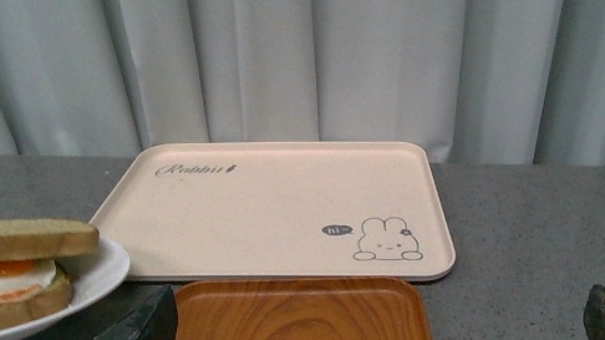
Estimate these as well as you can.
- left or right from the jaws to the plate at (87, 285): Left.
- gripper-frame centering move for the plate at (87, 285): 0.21 m left, 0.21 m down.
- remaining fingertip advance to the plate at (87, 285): 0.24 m.
